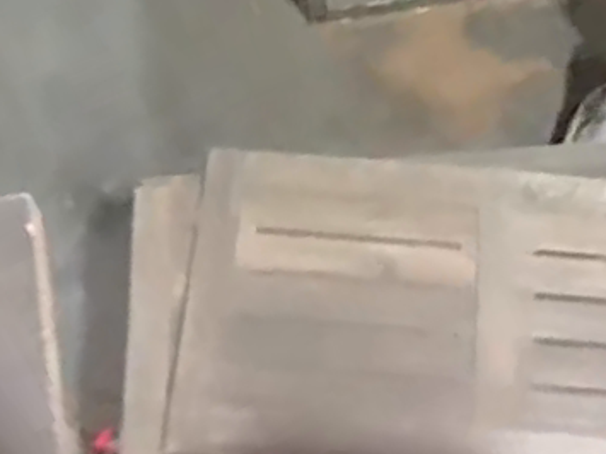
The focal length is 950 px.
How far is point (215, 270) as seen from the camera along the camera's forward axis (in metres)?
1.165

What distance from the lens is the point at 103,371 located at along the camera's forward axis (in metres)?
1.591

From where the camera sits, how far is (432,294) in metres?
1.138

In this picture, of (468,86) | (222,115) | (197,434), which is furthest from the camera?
(468,86)

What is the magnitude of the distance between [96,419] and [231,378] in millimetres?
525

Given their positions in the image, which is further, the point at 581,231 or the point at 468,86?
the point at 468,86

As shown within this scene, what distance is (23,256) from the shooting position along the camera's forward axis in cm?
75.9

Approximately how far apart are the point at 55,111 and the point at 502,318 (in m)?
0.938

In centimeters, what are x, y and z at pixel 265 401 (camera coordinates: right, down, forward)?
(-4.2, 20.3, 110.9)

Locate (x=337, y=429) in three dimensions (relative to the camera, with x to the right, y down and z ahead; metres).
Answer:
(0.041, 0.235, 1.101)

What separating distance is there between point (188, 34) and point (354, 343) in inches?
27.84

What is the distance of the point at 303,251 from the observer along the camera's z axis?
1.159m

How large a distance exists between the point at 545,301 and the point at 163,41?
0.846 metres

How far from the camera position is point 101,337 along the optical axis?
160.2 centimetres

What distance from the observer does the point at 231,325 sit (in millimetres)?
1144

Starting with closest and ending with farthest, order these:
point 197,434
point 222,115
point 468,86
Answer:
point 197,434
point 222,115
point 468,86

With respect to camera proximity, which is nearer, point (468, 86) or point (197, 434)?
point (197, 434)

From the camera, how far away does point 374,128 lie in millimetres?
1443

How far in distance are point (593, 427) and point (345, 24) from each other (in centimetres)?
93.7

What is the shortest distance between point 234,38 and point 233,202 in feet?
1.465

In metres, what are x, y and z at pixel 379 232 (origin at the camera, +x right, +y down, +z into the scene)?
(0.095, 0.008, 1.161)

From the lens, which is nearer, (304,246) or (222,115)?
(304,246)

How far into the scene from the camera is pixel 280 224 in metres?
1.178
